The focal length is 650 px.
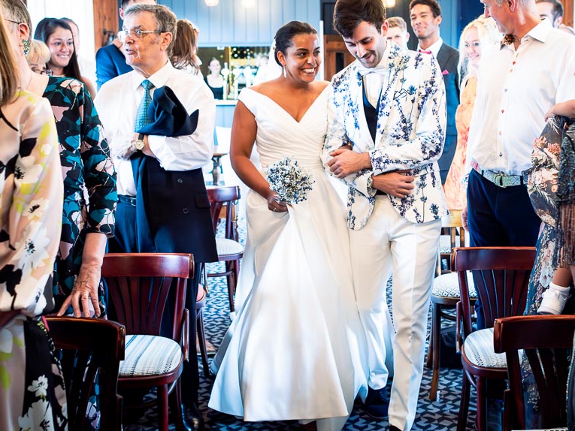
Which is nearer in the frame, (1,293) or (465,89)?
(1,293)

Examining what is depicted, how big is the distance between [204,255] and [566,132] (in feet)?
6.96

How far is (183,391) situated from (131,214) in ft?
2.98

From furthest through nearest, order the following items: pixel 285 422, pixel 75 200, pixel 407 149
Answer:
1. pixel 285 422
2. pixel 407 149
3. pixel 75 200

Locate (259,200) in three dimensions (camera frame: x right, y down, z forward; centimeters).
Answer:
(-13, -8, 314)

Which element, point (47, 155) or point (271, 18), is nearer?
point (47, 155)

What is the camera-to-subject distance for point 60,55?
4.22 metres

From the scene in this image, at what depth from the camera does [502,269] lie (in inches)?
107

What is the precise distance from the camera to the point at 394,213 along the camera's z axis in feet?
9.31

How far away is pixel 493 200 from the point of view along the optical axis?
322 cm

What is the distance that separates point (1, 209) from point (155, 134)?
166cm

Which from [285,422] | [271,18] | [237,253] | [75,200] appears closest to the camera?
[75,200]

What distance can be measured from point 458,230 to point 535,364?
3120mm

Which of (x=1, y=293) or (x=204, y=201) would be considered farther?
(x=204, y=201)

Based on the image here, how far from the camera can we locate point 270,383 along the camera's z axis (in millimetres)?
3003

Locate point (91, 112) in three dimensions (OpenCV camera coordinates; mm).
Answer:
(-685, -368, 2308)

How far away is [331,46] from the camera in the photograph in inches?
622

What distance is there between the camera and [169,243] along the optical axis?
3.19 m

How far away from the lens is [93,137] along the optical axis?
7.55 ft

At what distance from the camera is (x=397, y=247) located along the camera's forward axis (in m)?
2.85

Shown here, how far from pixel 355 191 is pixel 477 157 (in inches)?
31.1

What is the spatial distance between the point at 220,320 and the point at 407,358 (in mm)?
2204

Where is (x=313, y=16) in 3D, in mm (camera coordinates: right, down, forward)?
(505, -3865, 12278)
